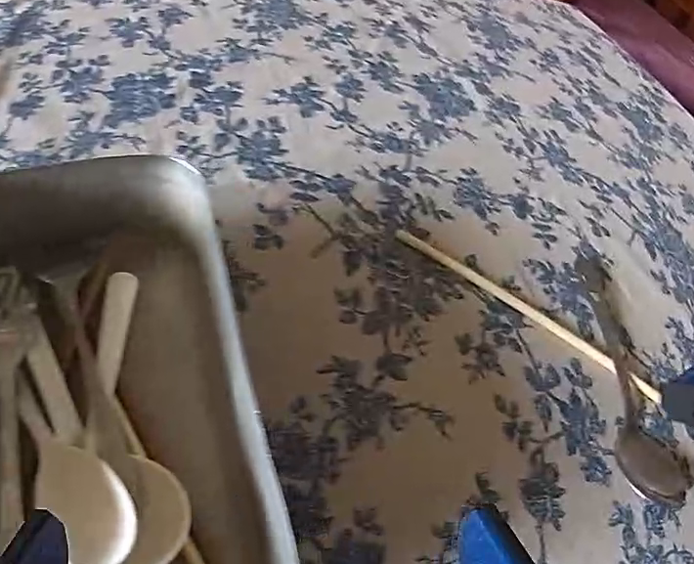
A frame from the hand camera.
Could you estimate how far the spot at pixel (204, 150) is from the camera (millimeters)? Leave out the unit.
352
Is the spot at pixel (425, 289) nearer than 420 millimeters to the camera or not? (yes/no)
yes
delta depth the spot at pixel (135, 169) vs the spot at pixel (21, 325) (millimeters)? Leave out the unit.
38
Estimate how far from the lens the spot at pixel (344, 211) is. Report lengths in millimeters. Leave out the unit.
340
How far are the spot at pixel (135, 169) and the spot at pixel (21, 325) from each other (millimeters)? Leave out the unit.
87
How far does the spot at pixel (626, 113) lie from the point of view of this shot (millimeters)? Leave out the unit.
537
Need depth of the spot at pixel (482, 275) from the camera. Report lengths in millimeters. Leave out the unit.
331
What's the straight distance from the spot at pixel (344, 211) over to the spot at pixel (626, 113) (millimeters)? Leave out the unit.
366
